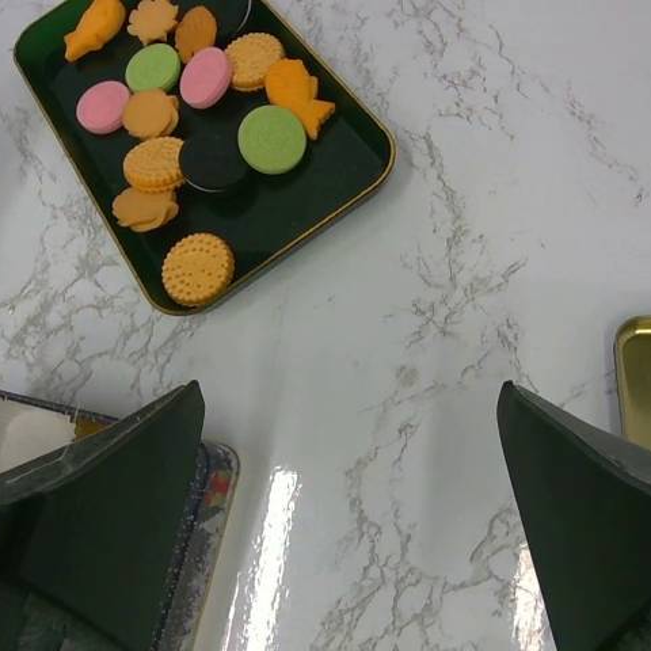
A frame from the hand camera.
- Does the green cookie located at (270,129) have a width below 8.4cm? Write 1 for yes and 0 for no.
- 1
- camera frame: the location of the orange fish located at (292,88) relative to the green cookie located at (270,129), as left/right, up/down, forward/back distances?
- 1.3cm to the right, 3.2cm up and 1.3cm forward.
